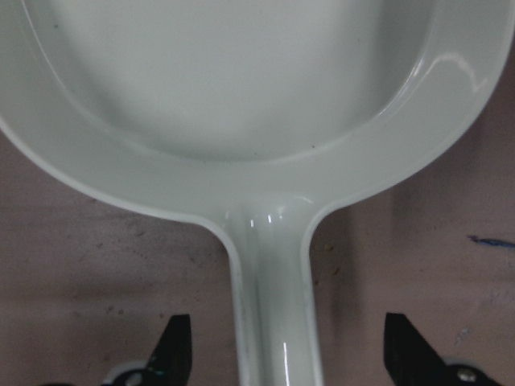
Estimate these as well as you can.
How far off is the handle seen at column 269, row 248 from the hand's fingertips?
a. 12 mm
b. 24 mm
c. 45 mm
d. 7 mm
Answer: c.
